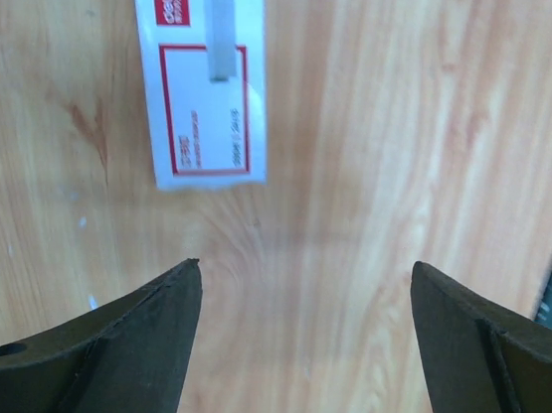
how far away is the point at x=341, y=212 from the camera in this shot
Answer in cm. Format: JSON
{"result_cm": 17.7}

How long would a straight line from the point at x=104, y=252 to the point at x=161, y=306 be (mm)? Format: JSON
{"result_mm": 77}

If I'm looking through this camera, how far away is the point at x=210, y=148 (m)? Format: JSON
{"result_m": 0.149}

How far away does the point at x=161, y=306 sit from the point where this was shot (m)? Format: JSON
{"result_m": 0.108}

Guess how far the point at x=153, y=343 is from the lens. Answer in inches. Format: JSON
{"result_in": 4.1}

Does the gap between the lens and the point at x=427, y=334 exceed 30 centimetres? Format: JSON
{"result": false}

